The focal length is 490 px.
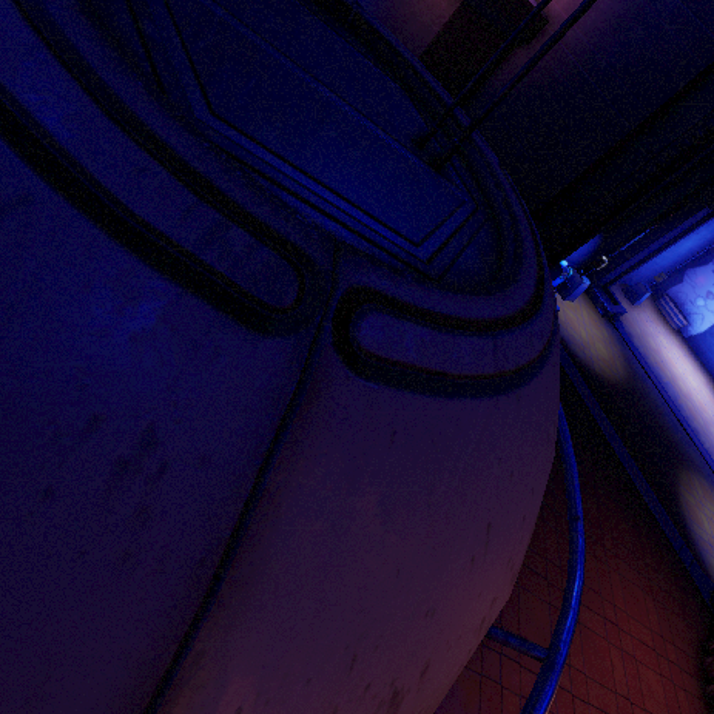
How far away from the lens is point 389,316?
6.37ft

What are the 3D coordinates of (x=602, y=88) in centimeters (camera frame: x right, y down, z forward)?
(684, -749, 1300)

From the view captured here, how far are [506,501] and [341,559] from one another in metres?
1.10

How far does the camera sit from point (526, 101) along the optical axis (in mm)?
14572

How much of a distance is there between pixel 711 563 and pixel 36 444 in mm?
18840

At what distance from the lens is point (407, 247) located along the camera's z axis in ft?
8.63

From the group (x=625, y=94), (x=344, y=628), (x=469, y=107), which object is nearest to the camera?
(x=344, y=628)

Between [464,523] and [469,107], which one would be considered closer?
[464,523]

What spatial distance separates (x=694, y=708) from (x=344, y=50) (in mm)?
14057

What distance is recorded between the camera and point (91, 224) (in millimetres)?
1490

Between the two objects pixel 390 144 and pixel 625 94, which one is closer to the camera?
pixel 390 144

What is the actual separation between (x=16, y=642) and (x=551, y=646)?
335 centimetres

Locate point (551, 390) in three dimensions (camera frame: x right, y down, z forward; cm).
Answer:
(125, 21, 309)

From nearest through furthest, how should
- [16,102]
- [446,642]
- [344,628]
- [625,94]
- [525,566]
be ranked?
[16,102], [344,628], [446,642], [525,566], [625,94]

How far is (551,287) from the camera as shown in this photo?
3.48m

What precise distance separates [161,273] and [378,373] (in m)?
0.83

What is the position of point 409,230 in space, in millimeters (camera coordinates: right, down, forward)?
(302, -721, 2751)

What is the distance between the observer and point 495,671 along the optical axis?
7.91 m

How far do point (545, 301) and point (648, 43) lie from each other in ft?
44.6

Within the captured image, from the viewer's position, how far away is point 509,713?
766 centimetres

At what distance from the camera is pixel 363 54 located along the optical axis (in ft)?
12.8

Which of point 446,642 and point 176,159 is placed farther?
point 446,642

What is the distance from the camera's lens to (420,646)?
234 centimetres
